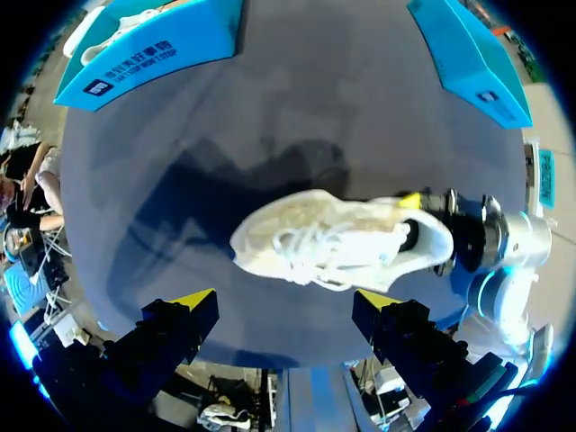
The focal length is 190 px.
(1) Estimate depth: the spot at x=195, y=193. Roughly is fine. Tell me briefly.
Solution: 26 centimetres, roughly.
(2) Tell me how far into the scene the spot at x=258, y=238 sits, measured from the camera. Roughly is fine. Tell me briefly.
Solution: 22 centimetres, roughly.
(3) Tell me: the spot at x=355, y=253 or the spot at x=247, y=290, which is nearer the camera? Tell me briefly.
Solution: The spot at x=355, y=253.
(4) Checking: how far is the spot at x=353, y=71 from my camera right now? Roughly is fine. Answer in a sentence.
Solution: The depth is 22 centimetres.
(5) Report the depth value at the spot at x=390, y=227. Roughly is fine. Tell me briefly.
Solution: 18 centimetres or so.
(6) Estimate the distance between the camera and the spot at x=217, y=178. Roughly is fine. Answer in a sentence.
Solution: I'd estimate 26 centimetres.
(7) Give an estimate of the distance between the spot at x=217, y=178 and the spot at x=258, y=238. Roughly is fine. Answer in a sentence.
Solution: It comes to 12 centimetres.
